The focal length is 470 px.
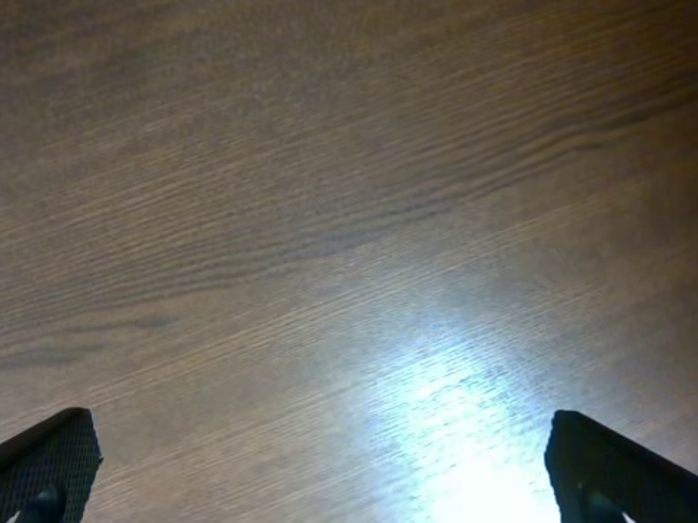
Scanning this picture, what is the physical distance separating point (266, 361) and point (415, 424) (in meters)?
0.099

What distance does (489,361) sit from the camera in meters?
0.290

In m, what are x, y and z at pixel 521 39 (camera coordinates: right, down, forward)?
(0.093, -0.121, 0.261)

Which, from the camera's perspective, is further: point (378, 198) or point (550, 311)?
point (550, 311)

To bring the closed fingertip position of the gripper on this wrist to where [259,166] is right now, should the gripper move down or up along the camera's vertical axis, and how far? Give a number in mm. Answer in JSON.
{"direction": "up", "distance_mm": 84}

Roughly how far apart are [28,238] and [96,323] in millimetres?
53

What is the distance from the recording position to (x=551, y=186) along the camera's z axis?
0.279 meters

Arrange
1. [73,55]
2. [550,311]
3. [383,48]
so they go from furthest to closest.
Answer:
1. [550,311]
2. [383,48]
3. [73,55]

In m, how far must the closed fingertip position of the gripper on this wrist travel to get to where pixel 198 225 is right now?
0.170

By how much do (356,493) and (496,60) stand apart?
0.262m

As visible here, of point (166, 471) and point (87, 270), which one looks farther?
point (166, 471)

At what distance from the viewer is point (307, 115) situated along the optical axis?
243 millimetres

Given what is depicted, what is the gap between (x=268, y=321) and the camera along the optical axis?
10.10 inches

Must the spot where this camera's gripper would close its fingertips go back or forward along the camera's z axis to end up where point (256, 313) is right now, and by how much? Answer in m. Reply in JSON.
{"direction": "forward", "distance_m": 0.160}

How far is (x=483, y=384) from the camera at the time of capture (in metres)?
0.292

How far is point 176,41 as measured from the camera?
223mm

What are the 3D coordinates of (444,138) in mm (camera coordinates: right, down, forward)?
(52, -67, 261)

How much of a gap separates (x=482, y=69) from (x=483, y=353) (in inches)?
6.39

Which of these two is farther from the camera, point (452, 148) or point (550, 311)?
point (550, 311)

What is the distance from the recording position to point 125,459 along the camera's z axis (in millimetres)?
252

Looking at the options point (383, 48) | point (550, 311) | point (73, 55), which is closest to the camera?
point (73, 55)

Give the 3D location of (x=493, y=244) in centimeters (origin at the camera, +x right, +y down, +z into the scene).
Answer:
(8.3, -1.0, 27.7)

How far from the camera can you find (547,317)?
0.962 feet

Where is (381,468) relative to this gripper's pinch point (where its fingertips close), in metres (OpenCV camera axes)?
(0.026, 0.091, 0.192)

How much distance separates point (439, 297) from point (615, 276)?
114 mm

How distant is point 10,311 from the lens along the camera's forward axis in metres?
0.227

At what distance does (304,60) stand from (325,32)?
0.68 inches
